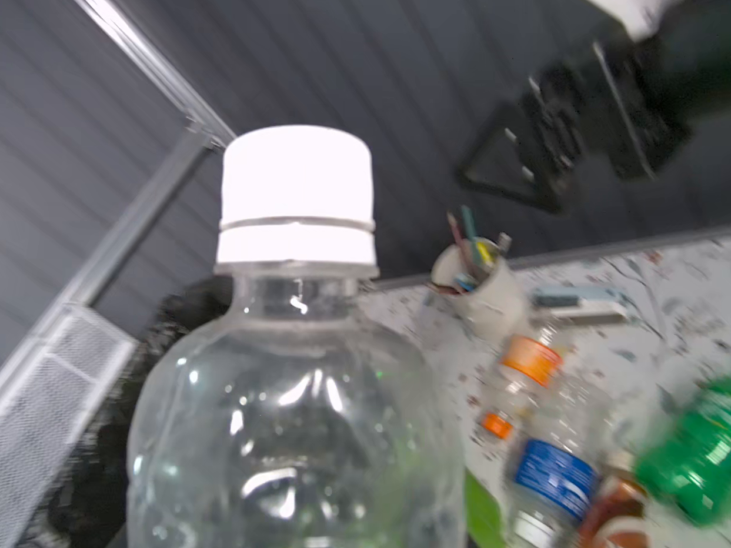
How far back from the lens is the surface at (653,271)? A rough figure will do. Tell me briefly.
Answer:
Estimated at 0.57 meters.
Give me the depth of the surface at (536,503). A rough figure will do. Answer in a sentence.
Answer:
Its depth is about 0.43 meters.
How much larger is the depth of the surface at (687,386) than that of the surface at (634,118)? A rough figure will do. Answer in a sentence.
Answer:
I'd say 0.26 meters.
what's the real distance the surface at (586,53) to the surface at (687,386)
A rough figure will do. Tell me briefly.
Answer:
About 0.40 meters, straight-line.
